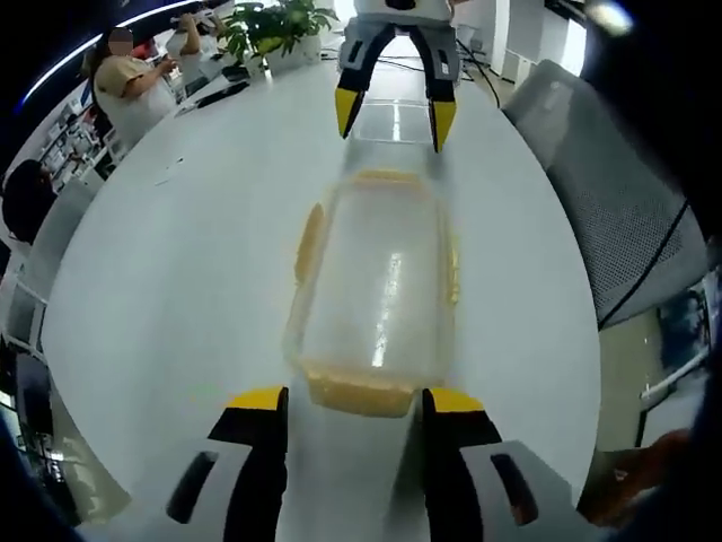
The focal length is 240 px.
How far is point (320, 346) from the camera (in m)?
0.153
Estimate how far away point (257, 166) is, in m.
0.250
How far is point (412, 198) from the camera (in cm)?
20.4
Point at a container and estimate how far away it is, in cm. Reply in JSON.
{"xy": [369, 330], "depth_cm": 15.5}
